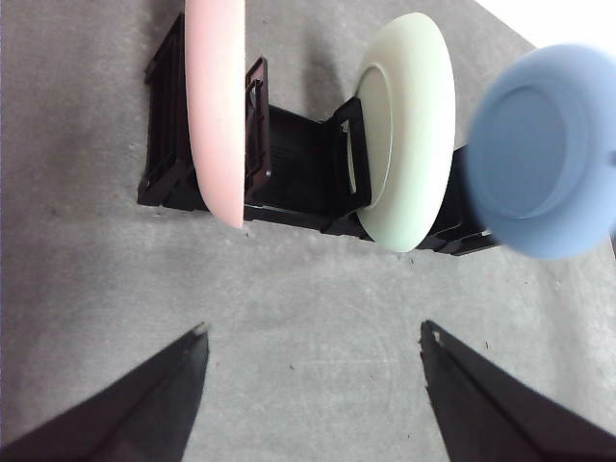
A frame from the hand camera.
Q1. Report the depth value at the rack at (290, 174). Answer in centimeters.
A1. In camera coordinates, the rack at (290, 174) has a depth of 42.3 cm.

Q2. How far away does pixel (76, 101) sit from the point where this was shot (centimeters)?
A2. Pixel (76, 101) has a depth from the camera of 32.5 cm.

Q3. what depth is pixel (102, 295) at
Answer in centimeters.
A3. The distance between the lens and pixel (102, 295) is 29.9 cm.

